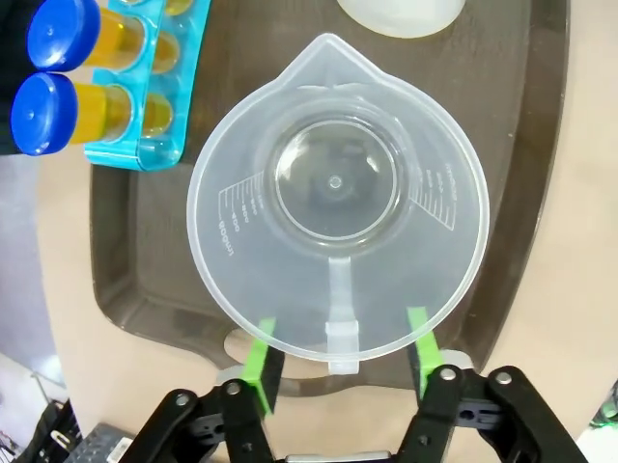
By my estimate, the spot at pixel x=232, y=63 is 20 centimetres from the camera.
The distance separating the spot at pixel x=232, y=63 and the spot at pixel x=191, y=398 is roughly 19 centimetres.
The distance from the spot at pixel x=98, y=16 to the spot at pixel x=559, y=313 is 36 centimetres.
In this image, the depth of the spot at pixel x=191, y=398 is roughly 9 centimetres.
The depth of the spot at pixel x=511, y=280 is 20 centimetres.
Along the camera's viewing axis, the spot at pixel x=559, y=313 is 24 centimetres out.
The spot at pixel x=88, y=258 sits deeper in the scene than the spot at pixel x=98, y=16, by 15 centimetres.
